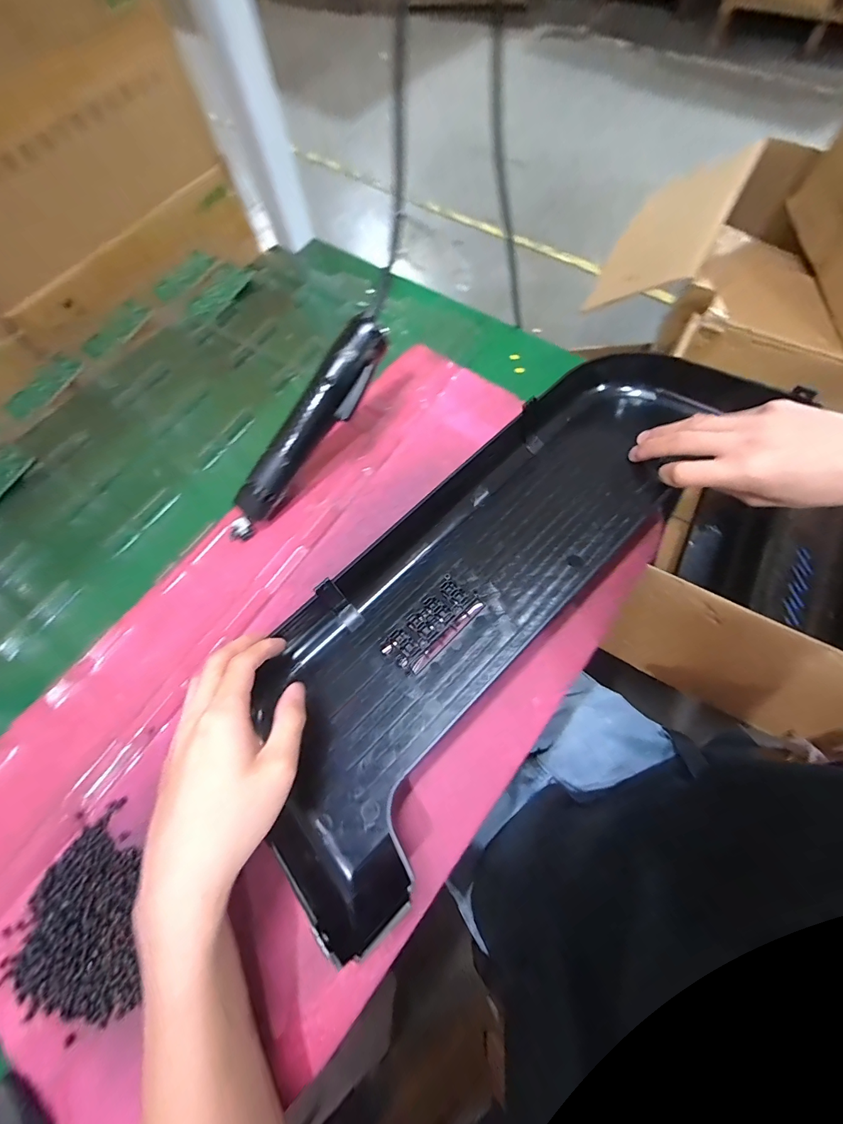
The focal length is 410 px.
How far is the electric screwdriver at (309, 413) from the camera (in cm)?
36.3
